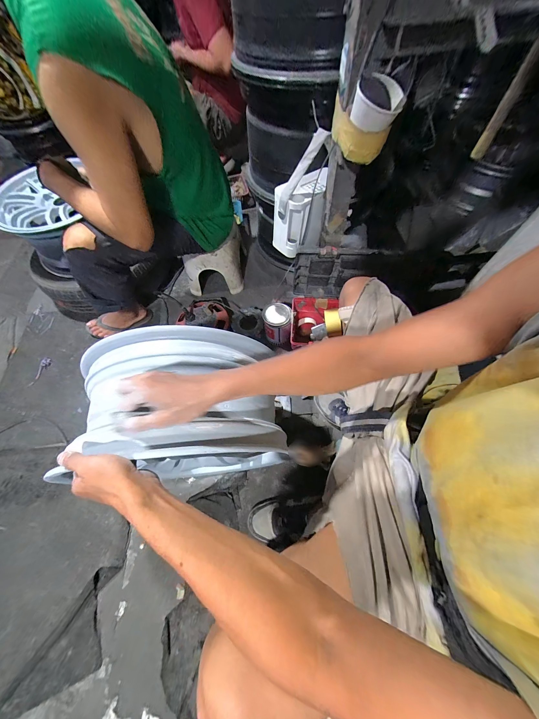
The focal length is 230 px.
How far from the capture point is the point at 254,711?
0.211 m

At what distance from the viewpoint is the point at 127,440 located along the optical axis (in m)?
0.318

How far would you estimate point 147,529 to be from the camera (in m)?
0.241

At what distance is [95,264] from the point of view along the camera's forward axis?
0.584 m

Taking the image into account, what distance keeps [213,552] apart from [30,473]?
0.848m

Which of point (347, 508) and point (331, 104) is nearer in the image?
point (347, 508)

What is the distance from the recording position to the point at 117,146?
1.503 feet

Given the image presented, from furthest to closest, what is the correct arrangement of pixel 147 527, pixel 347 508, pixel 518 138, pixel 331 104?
pixel 518 138
pixel 331 104
pixel 347 508
pixel 147 527

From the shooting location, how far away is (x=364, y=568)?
30.4 cm

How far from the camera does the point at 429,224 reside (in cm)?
97.0

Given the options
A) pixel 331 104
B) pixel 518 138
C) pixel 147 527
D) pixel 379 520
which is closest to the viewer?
pixel 147 527

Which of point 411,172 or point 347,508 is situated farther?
point 411,172

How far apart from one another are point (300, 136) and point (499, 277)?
715 mm

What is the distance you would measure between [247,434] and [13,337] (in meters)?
1.197

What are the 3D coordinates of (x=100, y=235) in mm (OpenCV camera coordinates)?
(-405, -298, 548)

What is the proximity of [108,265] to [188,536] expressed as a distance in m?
0.661

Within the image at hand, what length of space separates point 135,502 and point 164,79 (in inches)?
30.33

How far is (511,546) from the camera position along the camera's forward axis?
0.155m

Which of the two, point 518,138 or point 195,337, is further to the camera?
point 518,138

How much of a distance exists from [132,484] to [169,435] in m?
0.072

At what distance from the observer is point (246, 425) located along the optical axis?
376 mm

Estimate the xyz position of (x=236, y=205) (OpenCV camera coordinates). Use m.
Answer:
(-0.164, -0.771, 1.144)

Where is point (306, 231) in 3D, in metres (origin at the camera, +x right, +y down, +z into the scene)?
(0.104, -0.357, 0.640)
